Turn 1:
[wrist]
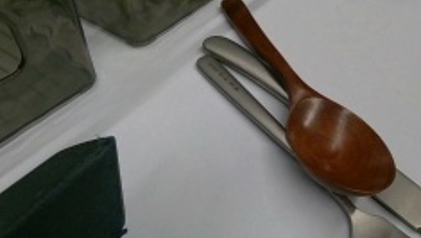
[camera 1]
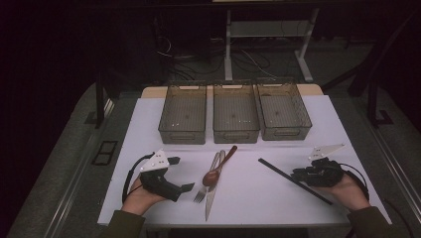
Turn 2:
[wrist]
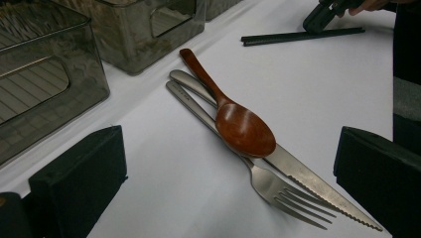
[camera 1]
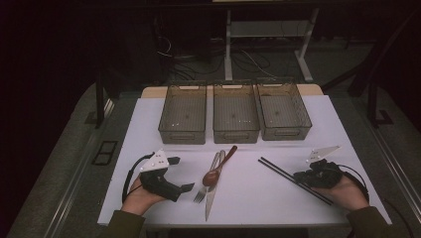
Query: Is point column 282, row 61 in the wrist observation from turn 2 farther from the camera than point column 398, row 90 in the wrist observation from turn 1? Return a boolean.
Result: True
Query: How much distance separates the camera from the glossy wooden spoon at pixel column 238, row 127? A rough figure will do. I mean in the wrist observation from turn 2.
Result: About 18 centimeters
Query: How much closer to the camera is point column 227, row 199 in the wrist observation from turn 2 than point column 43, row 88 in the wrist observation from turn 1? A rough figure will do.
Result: 5 centimeters
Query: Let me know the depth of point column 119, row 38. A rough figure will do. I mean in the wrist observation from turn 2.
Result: About 21 centimeters
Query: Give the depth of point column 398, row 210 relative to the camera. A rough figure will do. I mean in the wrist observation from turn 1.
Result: About 17 centimeters
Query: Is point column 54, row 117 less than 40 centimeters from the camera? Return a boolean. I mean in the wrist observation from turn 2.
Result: True
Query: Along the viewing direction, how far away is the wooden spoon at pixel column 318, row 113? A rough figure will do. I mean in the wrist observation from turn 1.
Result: About 19 centimeters
